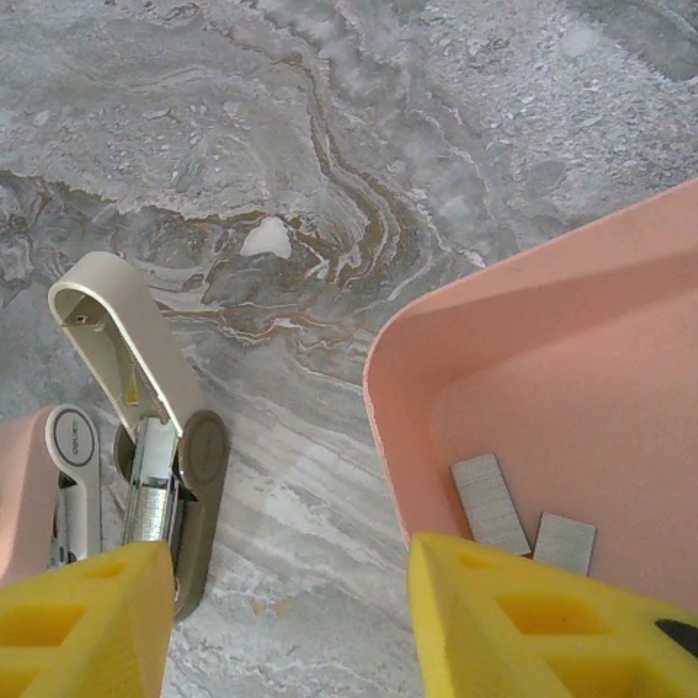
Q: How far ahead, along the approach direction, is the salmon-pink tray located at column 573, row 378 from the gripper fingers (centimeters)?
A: 6.6 cm or so.
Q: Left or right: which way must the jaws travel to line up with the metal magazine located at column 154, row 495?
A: Left, no doubt.
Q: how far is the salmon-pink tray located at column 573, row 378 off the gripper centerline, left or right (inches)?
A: I'd say 3.1 in to the right.
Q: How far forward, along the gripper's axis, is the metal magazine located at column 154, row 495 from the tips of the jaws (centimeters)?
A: Something like 6.9 cm.
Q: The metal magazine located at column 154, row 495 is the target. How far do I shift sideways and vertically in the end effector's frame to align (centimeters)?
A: You'd move 4.0 cm to the left and 4.3 cm down.
